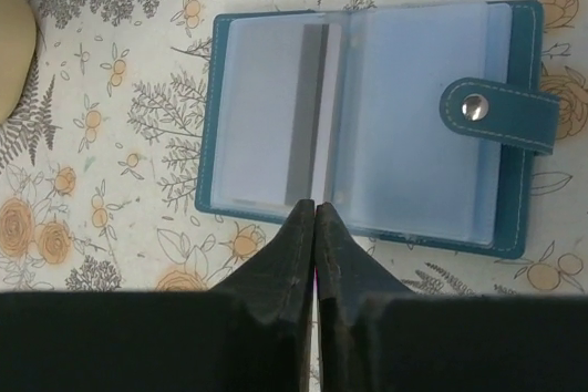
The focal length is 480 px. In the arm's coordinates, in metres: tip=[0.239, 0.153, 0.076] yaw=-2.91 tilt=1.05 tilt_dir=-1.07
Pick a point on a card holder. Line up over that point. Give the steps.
Card holder: at (380, 114)
Spot straight below the gripper: (377, 211)
Offset right in the picture ≈ 0.002 m
Offset up in the picture ≈ 0.041 m
Picture right, in the arm's axes = (cos(yaw), sin(yaw)) = (cos(-2.91), sin(-2.91)) = (-0.973, -0.230)
Picture up, in the arm's axes = (-sin(yaw), cos(yaw)) = (0.230, -0.973)
Move = offset right × picture right + offset up × picture up = 0.002 × (-0.973, -0.230) + 0.041 × (0.230, -0.973) = (0.007, -0.040) m
New position = tip + move = (0.239, 0.153) + (0.007, -0.040) = (0.246, 0.113) m
Distance to move = √(0.007² + (-0.040)²) = 0.041 m
Already lined up (within 0.02 m)? 0.041 ≥ 0.02, so no
